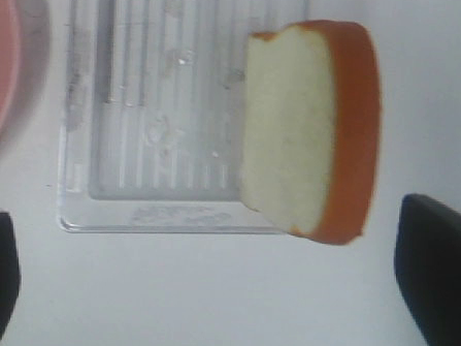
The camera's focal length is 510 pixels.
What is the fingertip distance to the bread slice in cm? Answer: 11.9
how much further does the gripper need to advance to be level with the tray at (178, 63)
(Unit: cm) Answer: 21.5
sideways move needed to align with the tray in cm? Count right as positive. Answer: -0.8
